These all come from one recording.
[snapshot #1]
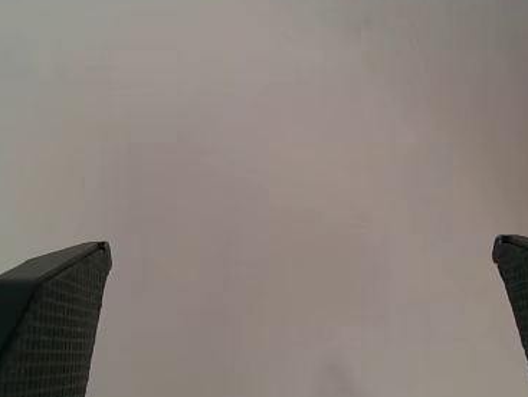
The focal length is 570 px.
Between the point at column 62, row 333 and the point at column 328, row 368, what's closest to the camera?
The point at column 62, row 333
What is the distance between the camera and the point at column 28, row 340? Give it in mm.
About 67 mm
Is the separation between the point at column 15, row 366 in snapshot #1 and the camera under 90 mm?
Yes
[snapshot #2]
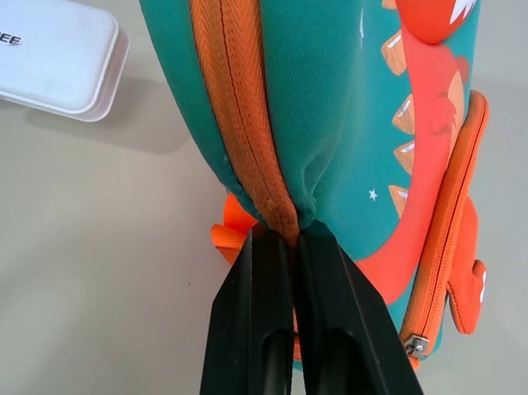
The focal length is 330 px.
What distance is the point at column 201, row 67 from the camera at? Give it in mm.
About 65 mm
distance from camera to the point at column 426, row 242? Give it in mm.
About 152 mm
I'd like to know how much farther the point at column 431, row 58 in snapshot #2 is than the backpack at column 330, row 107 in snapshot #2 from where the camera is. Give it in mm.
About 89 mm
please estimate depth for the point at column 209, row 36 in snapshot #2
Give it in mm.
About 63 mm
